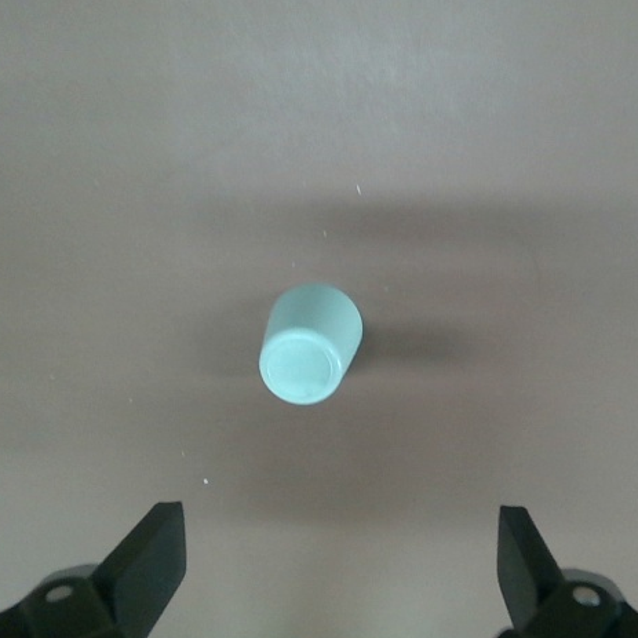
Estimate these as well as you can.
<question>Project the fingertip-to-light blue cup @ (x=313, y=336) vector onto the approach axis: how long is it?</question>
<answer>0.20 meters</answer>
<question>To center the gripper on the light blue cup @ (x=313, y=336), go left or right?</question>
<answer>left</answer>
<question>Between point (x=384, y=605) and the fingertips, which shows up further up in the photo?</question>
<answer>the fingertips</answer>
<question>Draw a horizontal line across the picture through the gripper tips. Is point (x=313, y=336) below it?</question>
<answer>no</answer>
